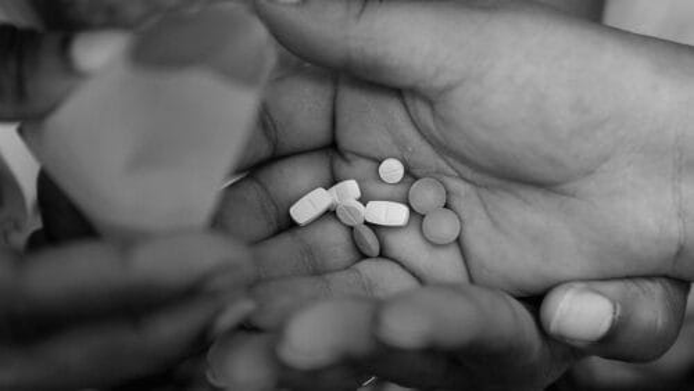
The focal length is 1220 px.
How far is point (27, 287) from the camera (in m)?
0.250
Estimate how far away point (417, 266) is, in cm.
33.8
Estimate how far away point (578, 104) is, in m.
0.327
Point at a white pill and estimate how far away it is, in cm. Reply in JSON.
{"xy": [311, 207], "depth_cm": 33.5}
